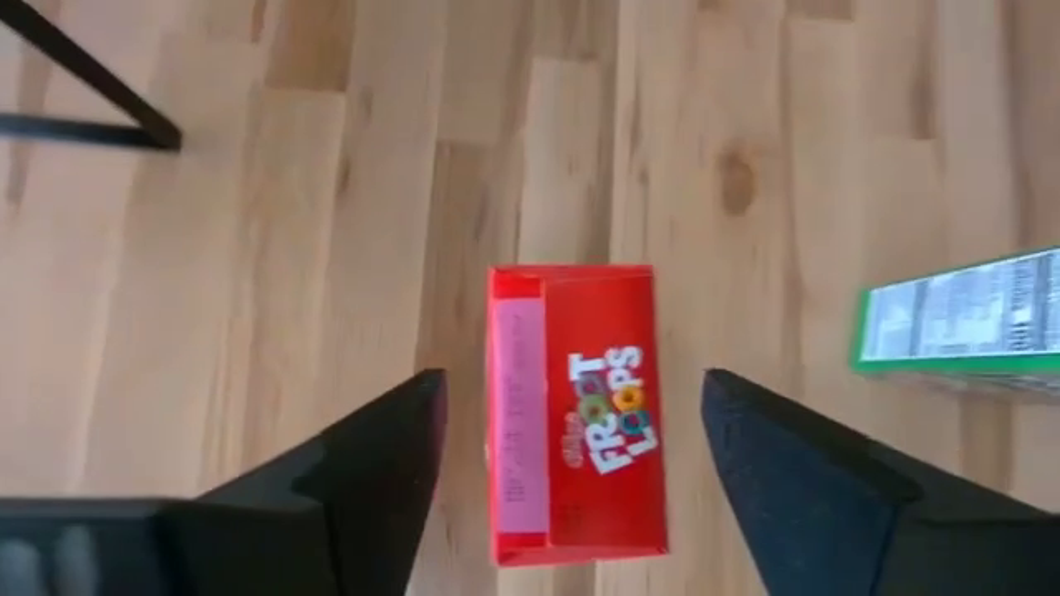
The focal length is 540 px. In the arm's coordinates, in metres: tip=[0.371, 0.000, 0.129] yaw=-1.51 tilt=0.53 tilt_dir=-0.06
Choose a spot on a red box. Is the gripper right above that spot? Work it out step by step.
Red box: at (575, 411)
Where the gripper would land: (571, 396)
Offset right in the picture ≈ 0.001 m
Offset up in the picture ≈ -0.003 m
Picture right, in the arm's axes = (cos(yaw), sin(yaw)) = (cos(-1.51), sin(-1.51)) = (0.061, -0.998)
Picture up, in the arm's axes = (-sin(yaw), cos(yaw)) = (0.998, 0.061)
Move = offset right × picture right + offset up × picture up = 0.001 × (0.061, -0.998) + (-0.003) × (0.998, 0.061) = (-0.003, -0.001) m
Target = tip + move = (0.371, 0.000) + (-0.003, -0.001) = (0.368, -0.001) m
Length of the move = √((-0.003)² + (-0.001)²) = 0.003 m
Lined up (within 0.02 m)? 0.003 < 0.02, so yes
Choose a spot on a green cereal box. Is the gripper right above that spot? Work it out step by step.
Green cereal box: at (958, 325)
Where the gripper would land: (571, 396)
Offset right in the picture ≈ 0.163 m
Offset up in the picture ≈ 0.027 m
Picture right, in the arm's axes = (cos(yaw), sin(yaw)) = (cos(-1.51), sin(-1.51)) = (0.061, -0.998)
Picture up, in the arm's axes = (-sin(yaw), cos(yaw)) = (0.998, 0.061)
Move = offset right × picture right + offset up × picture up = 0.163 × (0.061, -0.998) + 0.027 × (0.998, 0.061) = (0.037, -0.161) m
Target = tip + move = (0.371, 0.000) + (0.037, -0.161) = (0.408, -0.161) m
Length of the move = √(0.037² + (-0.161)²) = 0.165 m
Lined up (within 0.02 m)? 0.165 ≥ 0.02, so no
